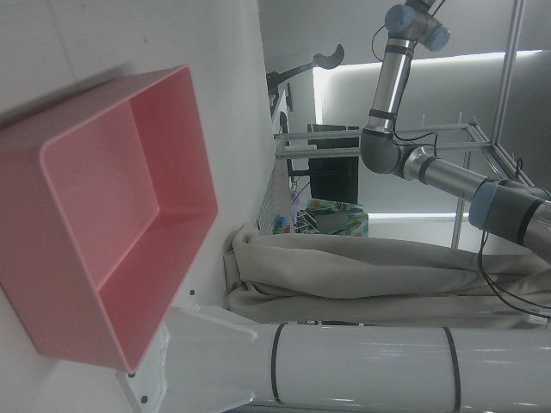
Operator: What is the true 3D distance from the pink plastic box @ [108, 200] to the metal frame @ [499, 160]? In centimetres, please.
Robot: approx. 147.0 cm
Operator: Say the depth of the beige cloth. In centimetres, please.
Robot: approx. 96.2 cm
